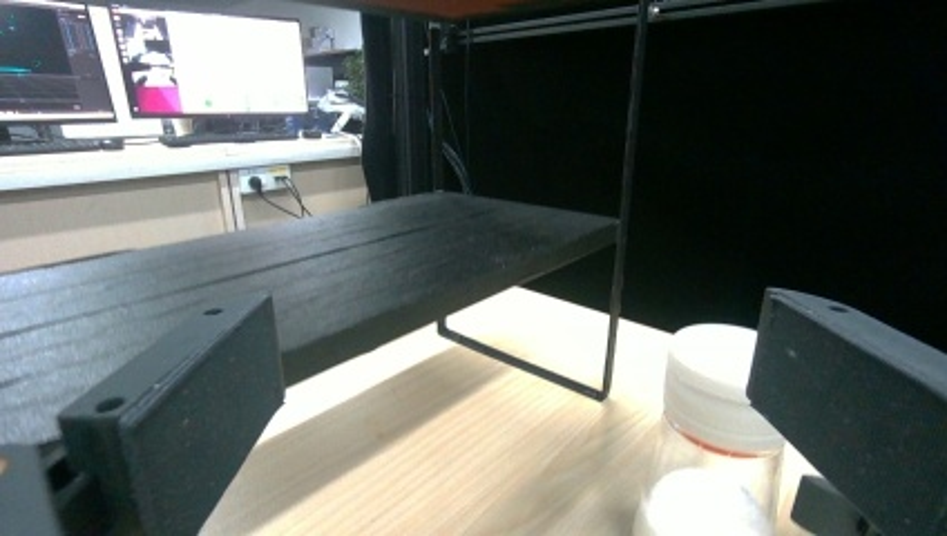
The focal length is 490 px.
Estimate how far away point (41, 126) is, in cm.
149.7
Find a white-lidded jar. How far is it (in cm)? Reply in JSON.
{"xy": [711, 487], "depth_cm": 22.1}
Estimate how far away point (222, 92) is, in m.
1.78
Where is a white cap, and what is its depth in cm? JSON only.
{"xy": [709, 409], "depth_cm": 20.8}
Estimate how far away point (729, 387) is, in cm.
20.1
